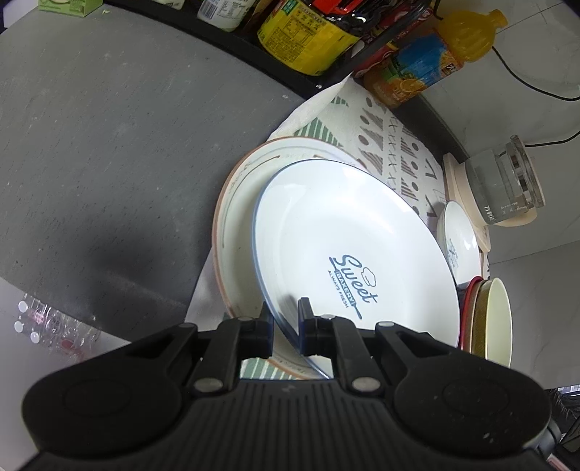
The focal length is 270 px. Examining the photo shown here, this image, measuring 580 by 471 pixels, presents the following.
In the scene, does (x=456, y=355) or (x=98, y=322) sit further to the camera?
(x=98, y=322)

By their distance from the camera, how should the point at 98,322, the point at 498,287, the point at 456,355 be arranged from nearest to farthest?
1. the point at 456,355
2. the point at 98,322
3. the point at 498,287

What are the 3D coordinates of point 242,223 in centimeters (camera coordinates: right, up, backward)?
(-2.9, 1.1, -17.1)

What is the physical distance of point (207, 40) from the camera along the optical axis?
227 mm

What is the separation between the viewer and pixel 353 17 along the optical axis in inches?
7.55

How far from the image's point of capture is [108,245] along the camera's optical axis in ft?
0.492

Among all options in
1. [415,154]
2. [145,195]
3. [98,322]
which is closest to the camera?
[98,322]

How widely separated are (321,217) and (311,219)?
0.011m

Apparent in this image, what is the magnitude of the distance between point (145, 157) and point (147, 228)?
5.6 cm

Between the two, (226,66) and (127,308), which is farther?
(226,66)

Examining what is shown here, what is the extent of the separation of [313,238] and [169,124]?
0.489 ft

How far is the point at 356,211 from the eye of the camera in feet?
0.750

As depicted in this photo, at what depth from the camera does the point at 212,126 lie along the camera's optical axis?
21.3 centimetres

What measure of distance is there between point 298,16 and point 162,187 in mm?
207

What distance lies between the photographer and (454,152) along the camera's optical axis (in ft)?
1.624

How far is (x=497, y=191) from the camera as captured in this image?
0.374 meters

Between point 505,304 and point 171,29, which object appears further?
point 505,304

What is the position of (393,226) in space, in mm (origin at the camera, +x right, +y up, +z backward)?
(99, 14, -238)

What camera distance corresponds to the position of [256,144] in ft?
0.764

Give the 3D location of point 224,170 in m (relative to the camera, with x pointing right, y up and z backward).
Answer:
(-0.051, 0.058, -0.210)

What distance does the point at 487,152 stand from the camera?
0.396 metres

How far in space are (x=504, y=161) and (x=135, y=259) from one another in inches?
21.87

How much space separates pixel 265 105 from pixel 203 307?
0.204 metres
